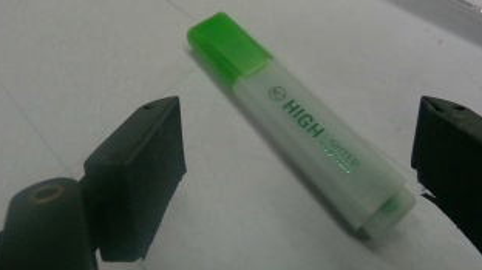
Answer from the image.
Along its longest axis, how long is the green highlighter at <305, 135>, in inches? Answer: around 4.7 inches
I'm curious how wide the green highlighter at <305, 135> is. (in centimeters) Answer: Best guess: 2.5 centimeters.
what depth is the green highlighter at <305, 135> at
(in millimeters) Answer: Somewhere near 129 millimeters.
